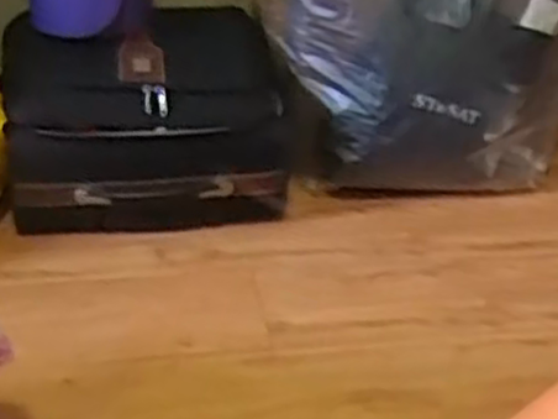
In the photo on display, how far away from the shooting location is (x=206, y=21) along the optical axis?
1484mm

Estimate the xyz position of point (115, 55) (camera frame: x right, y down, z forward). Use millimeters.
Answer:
(-247, -233, 1346)

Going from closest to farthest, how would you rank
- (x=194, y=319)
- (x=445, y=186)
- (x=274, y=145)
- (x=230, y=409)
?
(x=230, y=409) < (x=194, y=319) < (x=274, y=145) < (x=445, y=186)

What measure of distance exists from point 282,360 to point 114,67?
507 mm

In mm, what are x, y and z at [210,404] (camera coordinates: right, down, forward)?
(-89, 252, 1137)

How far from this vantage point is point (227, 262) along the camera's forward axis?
4.432 ft

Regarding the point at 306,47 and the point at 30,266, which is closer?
the point at 30,266

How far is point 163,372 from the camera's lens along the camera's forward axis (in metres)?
1.180

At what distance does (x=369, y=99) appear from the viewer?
1481 millimetres

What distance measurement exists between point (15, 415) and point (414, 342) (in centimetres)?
55.4

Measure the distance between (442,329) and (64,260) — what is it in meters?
0.577

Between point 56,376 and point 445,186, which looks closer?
point 56,376

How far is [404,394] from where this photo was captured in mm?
1181

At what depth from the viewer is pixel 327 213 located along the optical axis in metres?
1.537

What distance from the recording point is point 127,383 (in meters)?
1.161

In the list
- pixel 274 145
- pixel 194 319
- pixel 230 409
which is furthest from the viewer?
pixel 274 145

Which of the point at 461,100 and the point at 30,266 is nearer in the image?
the point at 30,266

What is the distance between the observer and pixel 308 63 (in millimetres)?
1493

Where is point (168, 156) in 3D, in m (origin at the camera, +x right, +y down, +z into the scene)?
(-0.167, -0.080, 1.339)

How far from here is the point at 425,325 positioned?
1297 millimetres

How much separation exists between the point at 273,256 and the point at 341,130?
0.233 m

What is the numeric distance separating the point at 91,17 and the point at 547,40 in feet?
2.543

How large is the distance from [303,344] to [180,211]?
302mm
